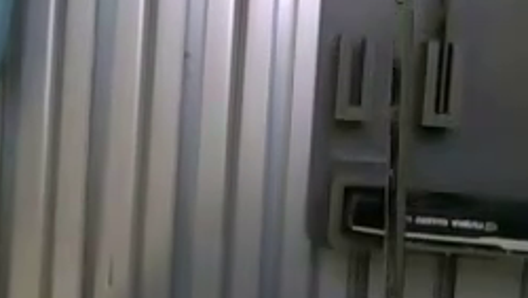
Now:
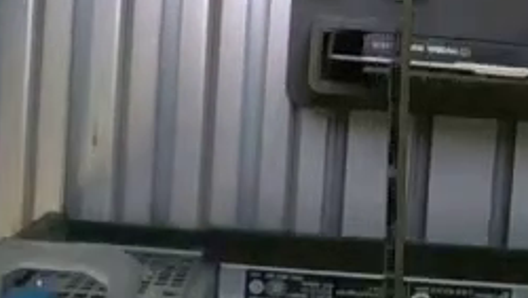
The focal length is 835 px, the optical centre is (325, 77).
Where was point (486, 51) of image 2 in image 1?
[513, 224]
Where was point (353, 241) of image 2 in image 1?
out of view
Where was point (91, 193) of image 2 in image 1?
out of view
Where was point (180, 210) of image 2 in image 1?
out of view
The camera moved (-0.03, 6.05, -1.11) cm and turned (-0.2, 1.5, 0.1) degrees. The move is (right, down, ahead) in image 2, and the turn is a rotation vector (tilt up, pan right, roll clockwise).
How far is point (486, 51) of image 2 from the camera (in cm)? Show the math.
In image 1: (513, 224)
Lens distortion: small
Without the rotation = (513, 224) rotated by (0.2, -1.5, -0.1) degrees = (490, 220)
Shift in y = 220 − 51 = 169 px
Pixels from centre = 220 − 77 = 143 px
Depth = (focal length × move down − pixels from centre × move ahead) ÷ shift = (835 × 6.05 − 143 × (-1.11)) ÷ 169 = (5051.75 − (-158.73)) ÷ 169 = 5210.48 ÷ 169 = 30.8 cm
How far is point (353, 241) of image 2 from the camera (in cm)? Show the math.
In image 1: out of view, so can't triangulate
Depth by eye ≈ 37.4 cm
